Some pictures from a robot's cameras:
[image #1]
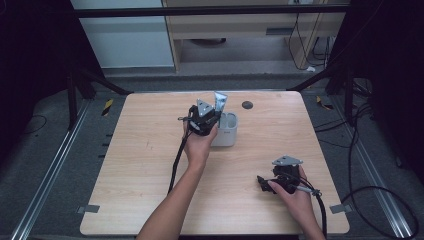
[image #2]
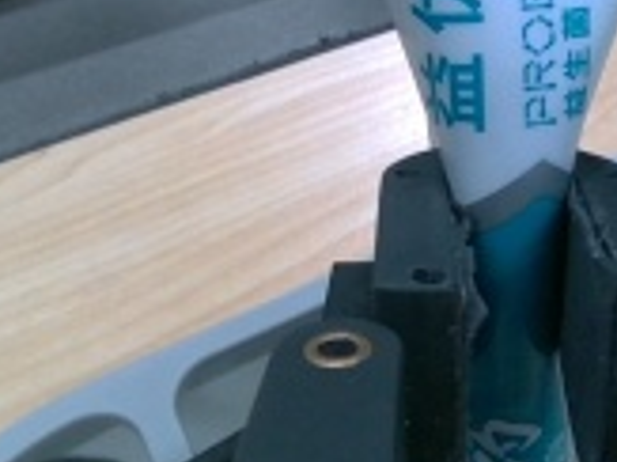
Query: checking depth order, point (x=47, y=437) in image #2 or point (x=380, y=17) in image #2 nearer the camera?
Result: point (x=47, y=437) in image #2
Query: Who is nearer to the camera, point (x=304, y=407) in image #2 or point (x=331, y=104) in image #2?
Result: point (x=304, y=407) in image #2
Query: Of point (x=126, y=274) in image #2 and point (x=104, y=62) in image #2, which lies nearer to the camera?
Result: point (x=126, y=274) in image #2
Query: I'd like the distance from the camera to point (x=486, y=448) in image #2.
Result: 9.7 centimeters
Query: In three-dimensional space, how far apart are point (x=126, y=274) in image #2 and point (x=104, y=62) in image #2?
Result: 131.6 centimeters
